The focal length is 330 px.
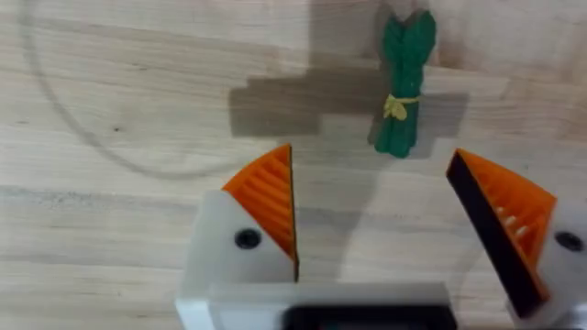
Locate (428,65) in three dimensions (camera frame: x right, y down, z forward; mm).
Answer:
(100, -75, 244)

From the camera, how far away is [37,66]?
0.23 m

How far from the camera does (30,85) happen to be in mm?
237

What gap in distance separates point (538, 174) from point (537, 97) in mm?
68

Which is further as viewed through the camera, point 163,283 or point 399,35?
point 163,283

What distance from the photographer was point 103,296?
1.025 feet

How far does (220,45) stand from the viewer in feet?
0.76

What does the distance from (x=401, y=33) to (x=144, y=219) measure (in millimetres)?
246

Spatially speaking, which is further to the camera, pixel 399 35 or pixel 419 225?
pixel 419 225

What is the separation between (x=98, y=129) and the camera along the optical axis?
0.25 m

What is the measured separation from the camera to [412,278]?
1.053ft

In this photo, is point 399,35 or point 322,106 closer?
point 399,35

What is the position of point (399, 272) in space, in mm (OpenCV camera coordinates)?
(103, 99, 317)

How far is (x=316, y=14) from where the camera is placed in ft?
0.74

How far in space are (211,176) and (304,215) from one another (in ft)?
0.28

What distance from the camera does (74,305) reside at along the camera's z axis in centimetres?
31.5

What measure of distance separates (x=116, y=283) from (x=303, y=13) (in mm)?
282

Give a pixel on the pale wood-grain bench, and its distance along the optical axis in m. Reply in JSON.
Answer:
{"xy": [119, 83], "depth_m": 0.239}
